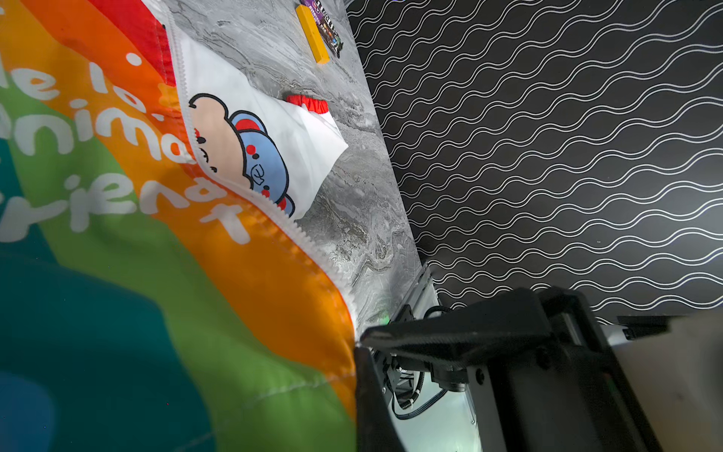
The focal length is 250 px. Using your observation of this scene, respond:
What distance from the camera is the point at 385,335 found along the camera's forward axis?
0.118 meters

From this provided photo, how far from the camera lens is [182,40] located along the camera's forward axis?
225 mm

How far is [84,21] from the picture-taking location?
0.154 metres

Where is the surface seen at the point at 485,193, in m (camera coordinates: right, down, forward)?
(0.315, -0.045, 0.616)

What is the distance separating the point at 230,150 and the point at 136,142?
0.394 feet

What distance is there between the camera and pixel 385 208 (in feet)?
1.934

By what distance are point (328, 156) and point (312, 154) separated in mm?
55

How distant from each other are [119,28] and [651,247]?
2.635 feet

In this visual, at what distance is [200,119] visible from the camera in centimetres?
24.0

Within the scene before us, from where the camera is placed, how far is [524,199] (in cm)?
57.4

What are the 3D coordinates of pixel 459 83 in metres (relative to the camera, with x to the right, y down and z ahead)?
(0.246, -0.289, 0.602)

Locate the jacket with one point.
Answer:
(156,274)

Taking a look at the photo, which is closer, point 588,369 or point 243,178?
point 588,369

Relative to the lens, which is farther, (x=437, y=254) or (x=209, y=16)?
(x=437, y=254)

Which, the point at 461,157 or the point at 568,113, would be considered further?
the point at 461,157

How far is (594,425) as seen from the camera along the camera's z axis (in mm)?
87

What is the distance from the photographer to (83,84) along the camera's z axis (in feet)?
0.452

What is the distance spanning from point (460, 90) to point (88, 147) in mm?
660
